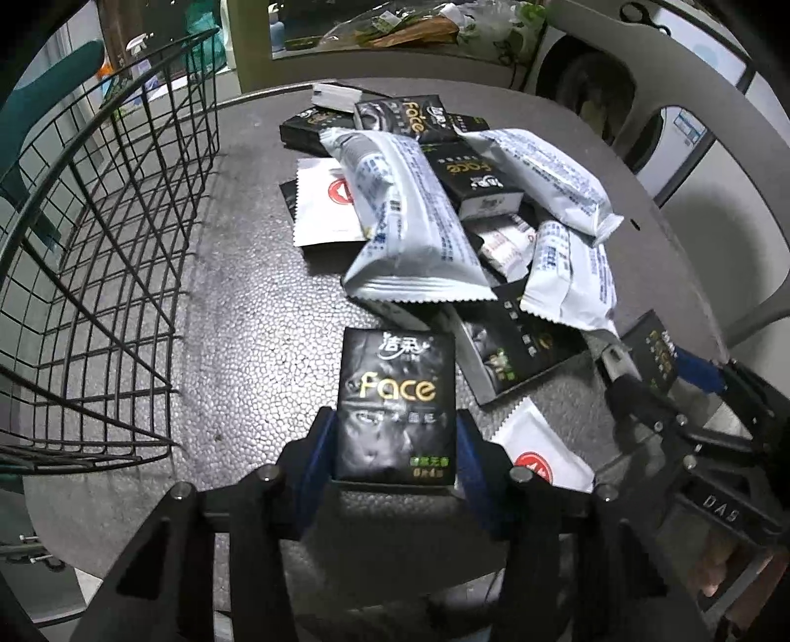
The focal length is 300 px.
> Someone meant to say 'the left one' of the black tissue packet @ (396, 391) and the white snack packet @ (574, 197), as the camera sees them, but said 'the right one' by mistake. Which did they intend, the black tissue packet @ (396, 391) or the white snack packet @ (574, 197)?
the black tissue packet
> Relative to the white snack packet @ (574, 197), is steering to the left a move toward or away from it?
away from
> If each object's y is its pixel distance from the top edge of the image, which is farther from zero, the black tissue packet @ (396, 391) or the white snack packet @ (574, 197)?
the black tissue packet
